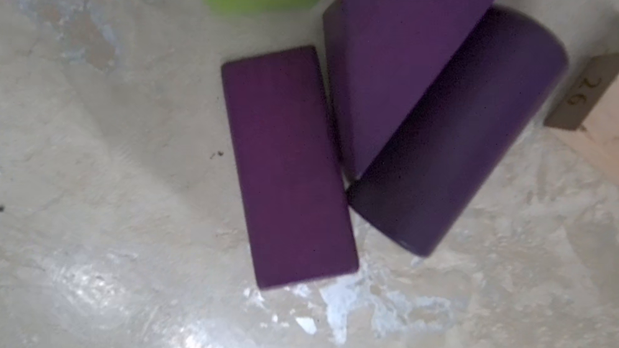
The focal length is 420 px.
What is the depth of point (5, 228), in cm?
13.8
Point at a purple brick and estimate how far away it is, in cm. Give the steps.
Location: (291, 166)
Edge pixels: (267, 53), (309, 280)
Size in pixels = sqrt((309 - 267)**2 + (280 - 53)**2) = 231 px
True size ~ 6.2 cm
Distance = focal length * true size / size in pixels = 420 * 6.2 / 231 = 11.3 cm
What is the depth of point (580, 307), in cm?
15.1
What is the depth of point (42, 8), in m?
0.121
